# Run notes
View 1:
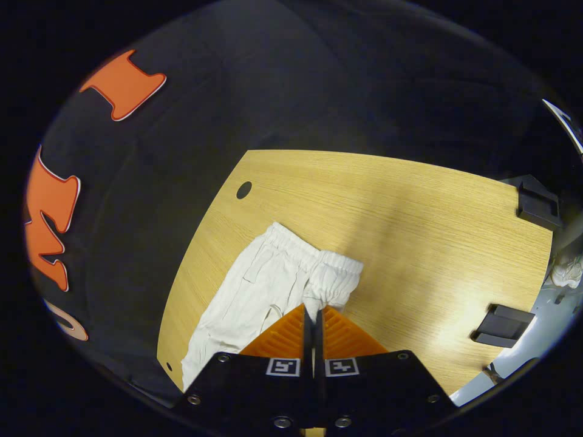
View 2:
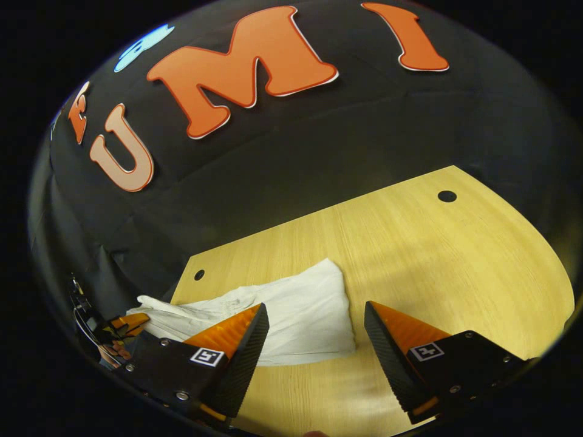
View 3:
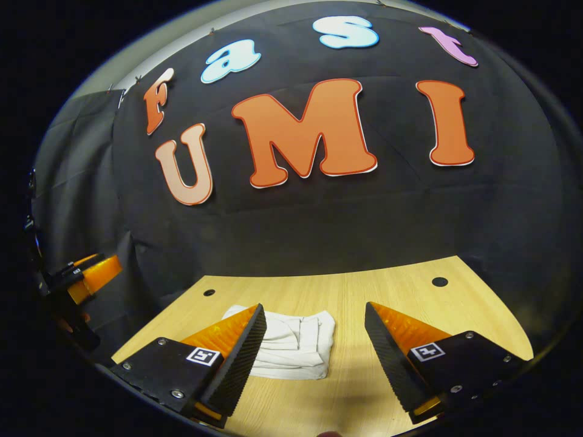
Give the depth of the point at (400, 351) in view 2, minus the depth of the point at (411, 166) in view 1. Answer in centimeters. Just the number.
-18.7
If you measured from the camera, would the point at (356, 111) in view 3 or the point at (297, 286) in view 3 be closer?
point at (356, 111) in view 3
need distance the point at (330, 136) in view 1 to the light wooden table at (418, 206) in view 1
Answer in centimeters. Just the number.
53.5
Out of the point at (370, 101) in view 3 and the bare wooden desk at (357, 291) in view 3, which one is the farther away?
bare wooden desk at (357, 291) in view 3
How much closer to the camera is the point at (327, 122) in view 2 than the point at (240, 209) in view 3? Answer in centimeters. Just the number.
23.1
